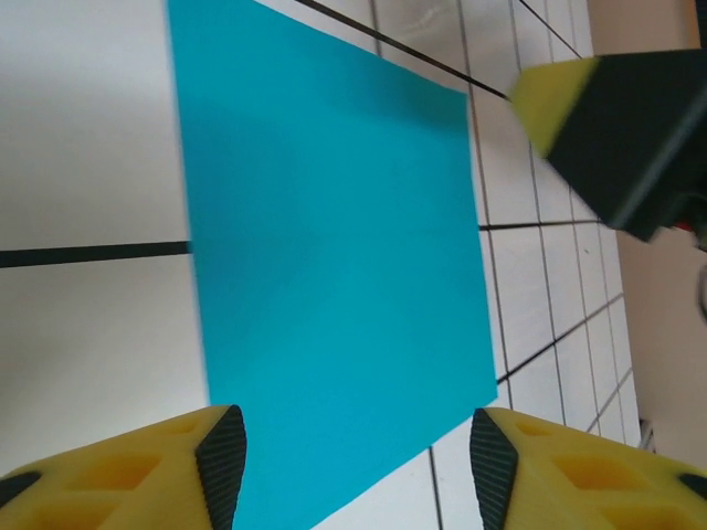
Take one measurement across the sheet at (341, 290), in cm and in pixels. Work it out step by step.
Actual size ≈ 19.6 cm
Opposite edges: (314, 28), (362, 493)
Size in pixels = √((362 − 314)² + (493 − 28)²) = 467 px
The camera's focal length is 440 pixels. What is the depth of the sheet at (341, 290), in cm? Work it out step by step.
Depth = focal length × actual size / size in pixels = 440 × 19.6 / 467 = 18.5 cm
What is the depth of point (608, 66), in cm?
13.9
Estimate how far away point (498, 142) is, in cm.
31.8
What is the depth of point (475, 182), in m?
0.283
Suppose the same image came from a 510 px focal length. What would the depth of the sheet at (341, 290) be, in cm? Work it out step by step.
Depth = focal length × actual size / size in pixels = 510 × 19.6 / 467 = 21.4 cm
